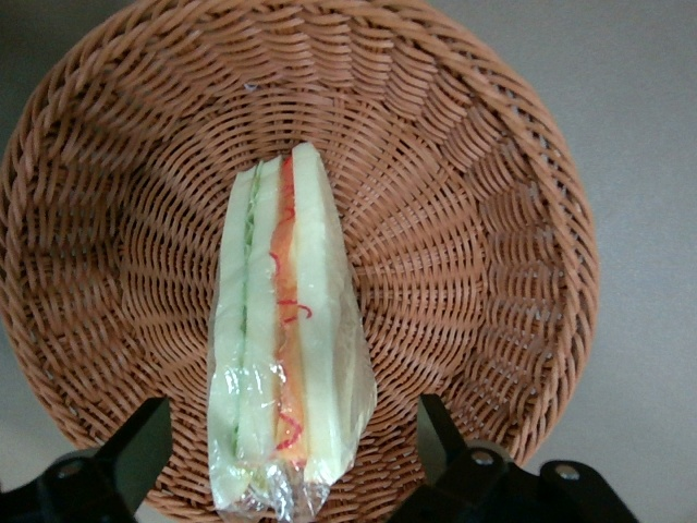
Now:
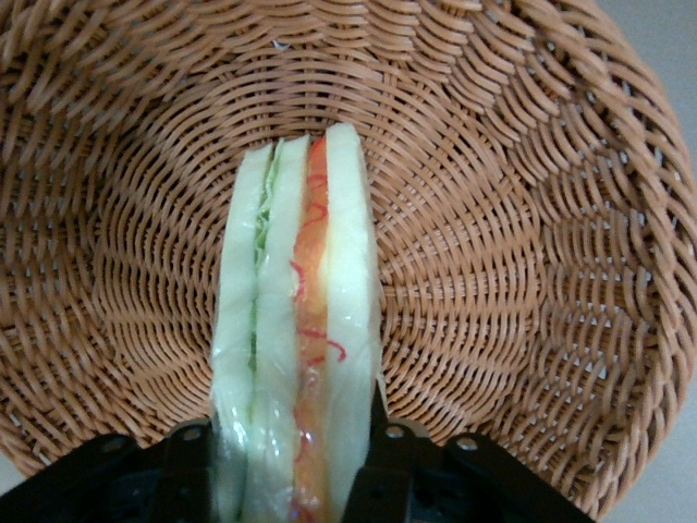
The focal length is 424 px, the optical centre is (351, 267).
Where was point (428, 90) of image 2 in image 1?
[370, 107]
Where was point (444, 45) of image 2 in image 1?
[374, 73]
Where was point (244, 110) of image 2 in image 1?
[227, 141]
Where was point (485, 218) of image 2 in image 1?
[429, 203]
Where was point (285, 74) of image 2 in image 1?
[257, 109]
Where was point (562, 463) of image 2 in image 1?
[516, 393]
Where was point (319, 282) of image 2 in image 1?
[290, 264]
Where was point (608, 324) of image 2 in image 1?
[534, 274]
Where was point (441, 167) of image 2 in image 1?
[388, 166]
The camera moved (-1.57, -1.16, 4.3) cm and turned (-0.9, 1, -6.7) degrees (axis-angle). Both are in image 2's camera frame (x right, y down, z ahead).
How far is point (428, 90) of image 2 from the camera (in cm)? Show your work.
Same point in image 1: (370, 107)
Lens distortion: small
Corrected for the turn = (370, 107) rotated by (0.9, -1, 6.7) degrees = (382, 102)
Shift in x = 382 − 428 = -46 px
Pixels from centre = 382 − 351 = 31 px
Depth = (focal length × move right − pixels from centre × move ahead) / shift = (424 × (-1.57) − 31 × 4.3) / (-46) = (-665.68 − 133.3) / (-46) = -798.98 / (-46) = 17.4 cm
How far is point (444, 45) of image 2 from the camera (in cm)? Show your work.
Same point in image 1: (374, 73)
Lens distortion: small
Corrected for the turn = (374, 73) rotated by (0.9, -1, 6.7) degrees = (390, 69)
Shift in x = 390 − 444 = -54 px
Pixels from centre = 390 − 351 = 39 px
Depth = (focal length × move right − pixels from centre × move ahead) / shift = (424 × (-1.57) − 39 × 4.3) / (-54) = (-665.68 − 167.7) / (-54) = -833.38 / (-54) = 15.4 cm
